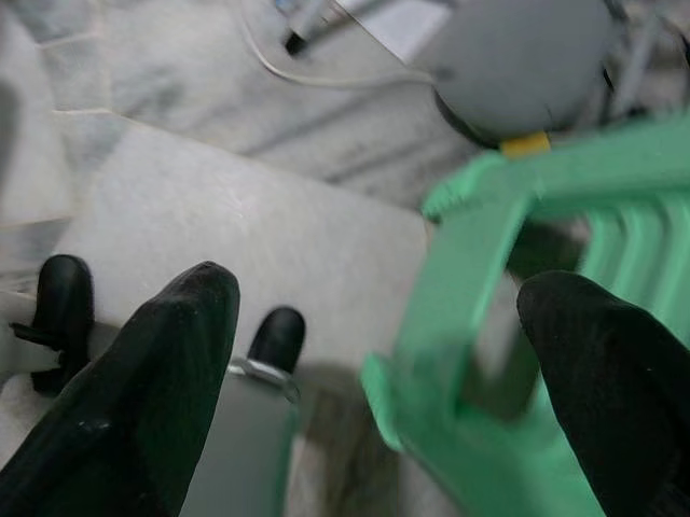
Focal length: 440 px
[request] How far into the scene is the green plastic stool at [485, 270], counting from the camera?
1) 967 mm
2) 402 mm
3) 624 mm
4) 1499 mm
[reply] 2
[request] Report the point-to-point distance between the green plastic stool at [485, 270] and the point at [435, 224].
1) 287 mm
2) 542 mm
[reply] 1
[request] am i right that the point at [184, 287] is further from camera than the point at [32, 203]
1) Yes
2) No
[reply] 2
[request] How much distance separates the camera from the point at [435, 224]?
1) 1369 mm
2) 682 mm
[reply] 2
